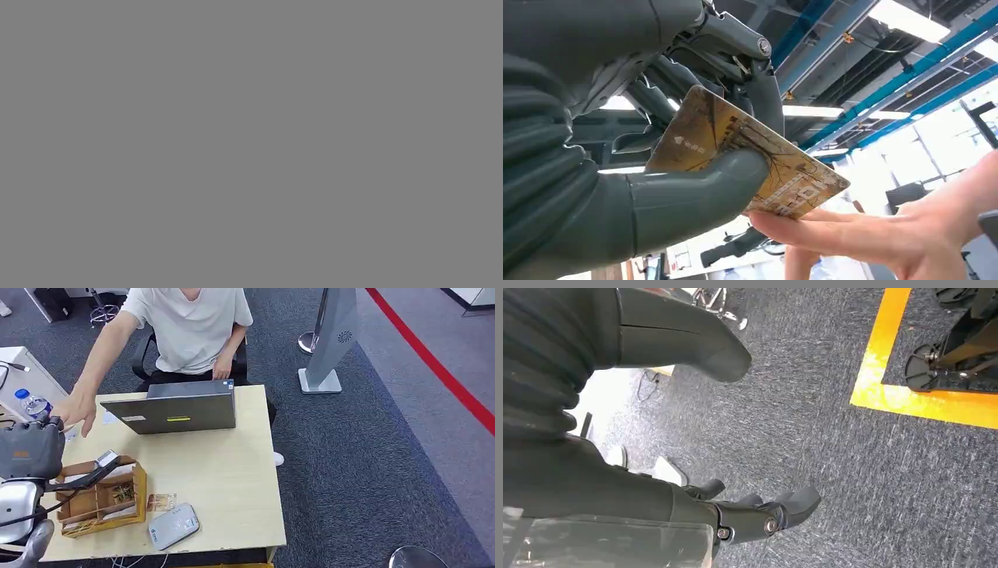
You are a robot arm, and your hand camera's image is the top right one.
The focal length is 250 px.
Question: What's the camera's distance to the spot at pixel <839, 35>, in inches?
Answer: Approximately 86.5 inches.

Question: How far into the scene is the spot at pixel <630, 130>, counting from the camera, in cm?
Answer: 337.8 centimetres from the camera.

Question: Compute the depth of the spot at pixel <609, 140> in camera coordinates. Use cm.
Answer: I'd say 335.7 centimetres.

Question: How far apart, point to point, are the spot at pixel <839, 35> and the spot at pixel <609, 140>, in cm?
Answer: They're about 309.2 centimetres apart.

